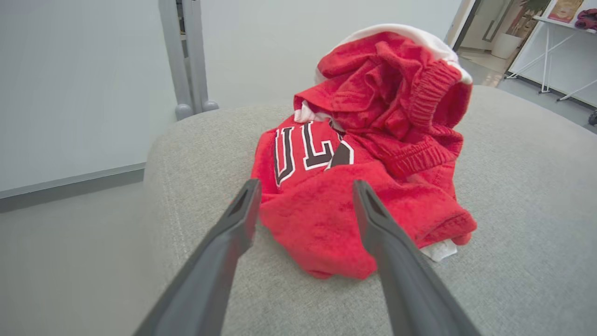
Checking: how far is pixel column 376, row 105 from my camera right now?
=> Roughly 18 centimeters.
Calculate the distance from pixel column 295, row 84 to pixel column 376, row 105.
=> Roughly 58 centimeters.
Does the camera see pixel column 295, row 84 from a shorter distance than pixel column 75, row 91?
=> No.
